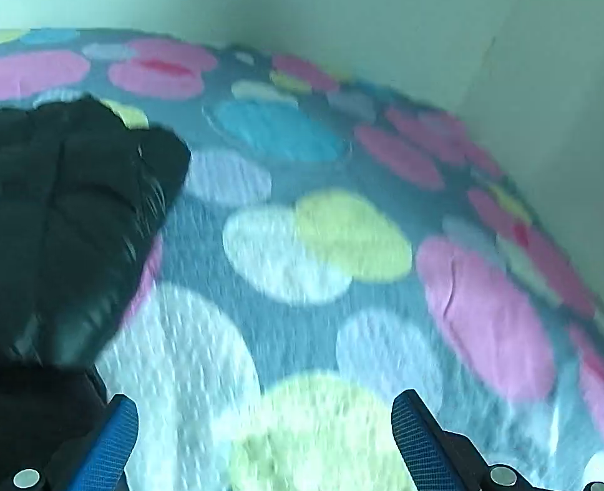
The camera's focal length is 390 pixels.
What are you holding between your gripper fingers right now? Nothing, the gripper is open and empty
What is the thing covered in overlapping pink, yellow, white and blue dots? A blue-grey bed cover
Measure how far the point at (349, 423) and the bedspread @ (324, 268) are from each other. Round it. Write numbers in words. eleven centimetres
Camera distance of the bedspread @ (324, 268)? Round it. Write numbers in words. twenty-five centimetres
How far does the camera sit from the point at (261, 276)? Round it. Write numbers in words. twenty-two centimetres
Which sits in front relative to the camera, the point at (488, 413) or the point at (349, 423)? the point at (349, 423)
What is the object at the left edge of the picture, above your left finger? It is a dark, shiny, padded item that looks like a puffer jacket.
